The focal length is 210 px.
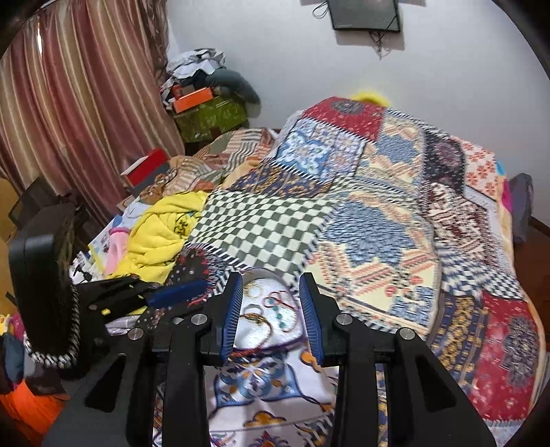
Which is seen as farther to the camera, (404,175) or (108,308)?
(404,175)

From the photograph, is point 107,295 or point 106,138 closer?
point 107,295

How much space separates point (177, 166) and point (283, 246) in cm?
84.7

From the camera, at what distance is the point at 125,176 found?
37.80 inches

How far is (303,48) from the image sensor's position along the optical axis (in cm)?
100.1

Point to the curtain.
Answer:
(69, 103)

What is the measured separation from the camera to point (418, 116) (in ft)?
3.036

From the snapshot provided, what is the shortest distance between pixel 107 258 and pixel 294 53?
155.4 centimetres

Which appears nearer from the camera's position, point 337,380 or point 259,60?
point 337,380

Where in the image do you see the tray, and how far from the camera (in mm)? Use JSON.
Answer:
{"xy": [272, 275], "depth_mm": 242}

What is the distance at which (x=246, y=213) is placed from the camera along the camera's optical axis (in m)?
0.347

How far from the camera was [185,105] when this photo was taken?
49.11 inches

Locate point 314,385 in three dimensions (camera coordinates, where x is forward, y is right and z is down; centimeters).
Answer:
(16.9, 4.7, 16.2)

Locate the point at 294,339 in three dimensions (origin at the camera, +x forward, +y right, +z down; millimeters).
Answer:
(182, 25, 107)

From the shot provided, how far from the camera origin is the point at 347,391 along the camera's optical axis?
0.044 m

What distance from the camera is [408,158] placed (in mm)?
453

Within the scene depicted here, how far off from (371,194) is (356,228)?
122mm

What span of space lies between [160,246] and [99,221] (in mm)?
1445

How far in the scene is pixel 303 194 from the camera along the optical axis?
1.486 ft
